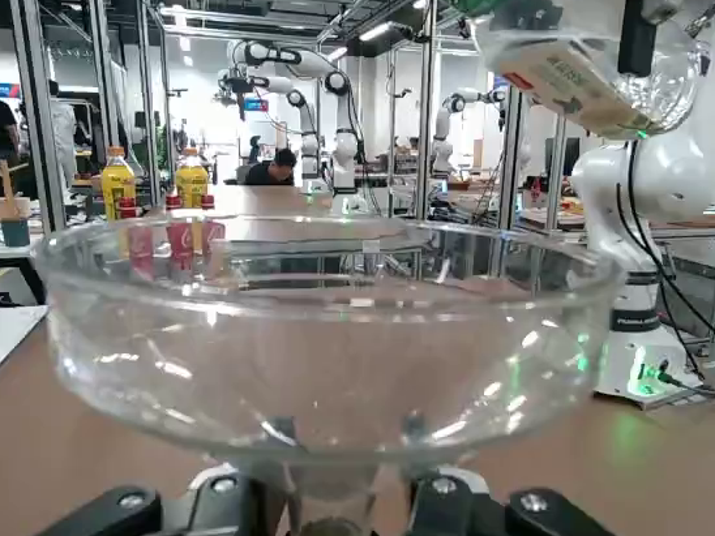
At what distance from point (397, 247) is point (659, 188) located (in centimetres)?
59.4

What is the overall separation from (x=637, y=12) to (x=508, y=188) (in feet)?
4.260

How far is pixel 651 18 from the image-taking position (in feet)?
1.104

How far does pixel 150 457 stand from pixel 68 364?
605mm

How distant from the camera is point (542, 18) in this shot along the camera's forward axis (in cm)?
33.1

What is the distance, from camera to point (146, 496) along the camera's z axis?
0.106m

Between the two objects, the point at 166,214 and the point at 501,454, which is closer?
the point at 166,214

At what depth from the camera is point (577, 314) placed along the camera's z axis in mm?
100

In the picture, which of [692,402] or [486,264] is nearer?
[486,264]

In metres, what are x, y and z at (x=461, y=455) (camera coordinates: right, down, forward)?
(0.020, 0.037, 0.097)

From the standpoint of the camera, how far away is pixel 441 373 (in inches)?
3.64

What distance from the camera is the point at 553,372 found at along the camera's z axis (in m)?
0.100

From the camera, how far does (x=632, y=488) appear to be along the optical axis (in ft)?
1.874

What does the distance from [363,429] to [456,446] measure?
0.018m

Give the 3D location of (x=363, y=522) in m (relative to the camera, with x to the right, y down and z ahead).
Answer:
(0.001, 0.063, 0.124)

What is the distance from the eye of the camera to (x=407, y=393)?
0.092m

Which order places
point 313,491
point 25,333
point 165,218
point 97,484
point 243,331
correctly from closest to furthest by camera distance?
point 243,331
point 313,491
point 165,218
point 97,484
point 25,333
